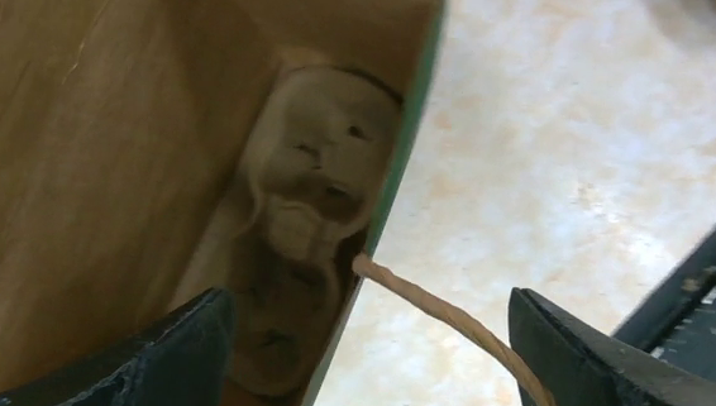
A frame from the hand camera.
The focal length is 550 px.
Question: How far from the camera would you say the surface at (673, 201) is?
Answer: I'd estimate 0.415 meters.

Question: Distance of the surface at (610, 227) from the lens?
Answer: It's roughly 0.414 meters from the lens.

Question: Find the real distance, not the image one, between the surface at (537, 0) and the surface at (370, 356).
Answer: Best guess: 0.296 meters.

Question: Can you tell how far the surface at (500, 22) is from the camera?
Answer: Estimated at 0.414 meters.

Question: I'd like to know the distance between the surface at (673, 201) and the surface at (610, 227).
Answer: 0.054 meters

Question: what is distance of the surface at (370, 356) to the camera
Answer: 0.410 meters, roughly.

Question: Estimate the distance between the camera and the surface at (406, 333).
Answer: It's roughly 0.411 meters from the lens.

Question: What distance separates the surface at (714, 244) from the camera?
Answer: 0.416 meters.

